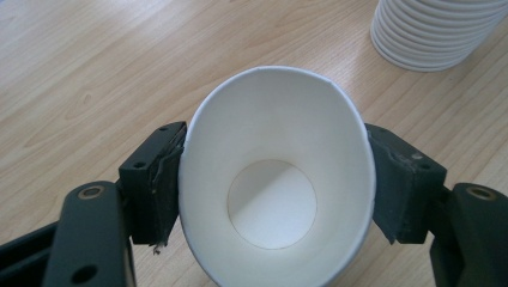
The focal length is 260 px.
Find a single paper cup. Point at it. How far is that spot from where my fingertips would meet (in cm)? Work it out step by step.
Where the fingertips would meet: at (277, 148), depth ~ 11.2 cm
Single paper cup: at (276, 184), depth ~ 14.3 cm
Forward = object depth - fingertip depth = 14.3 - 11.2 = 3.1 cm
Right of the fingertips ~ 0.2 cm
Down from the fingertips ~ 2.1 cm
Straight-line distance = sqrt(forward**2 + right**2 + down**2) = sqrt(3.1**2 + 0.2**2 + 2.1**2) = 3.7 cm
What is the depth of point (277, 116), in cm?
11.2
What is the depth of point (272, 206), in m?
0.14
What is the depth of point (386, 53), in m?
0.19
